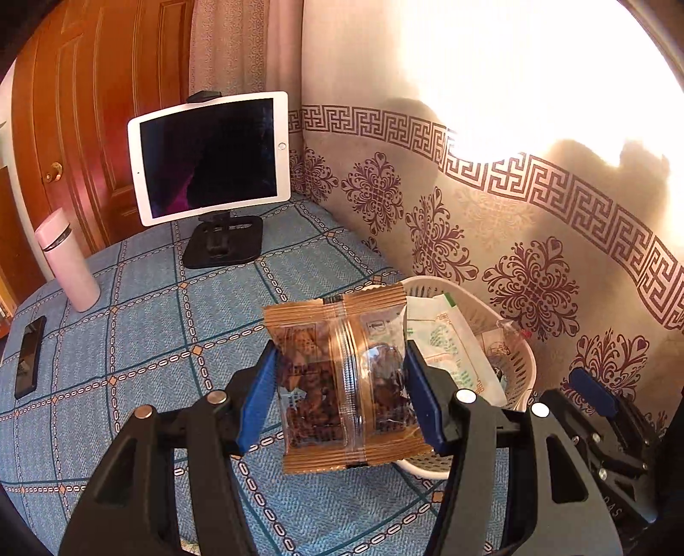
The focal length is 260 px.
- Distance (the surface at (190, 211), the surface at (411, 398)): 375 millimeters
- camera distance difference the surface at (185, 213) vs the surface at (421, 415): 250 millimeters
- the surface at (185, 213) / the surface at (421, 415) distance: 387 millimeters
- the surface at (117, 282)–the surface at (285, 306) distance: 414 millimeters
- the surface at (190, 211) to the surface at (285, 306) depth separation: 215 millimeters
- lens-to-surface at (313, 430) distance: 95 millimeters
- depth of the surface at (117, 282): 331 millimeters
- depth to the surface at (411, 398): 95 millimeters
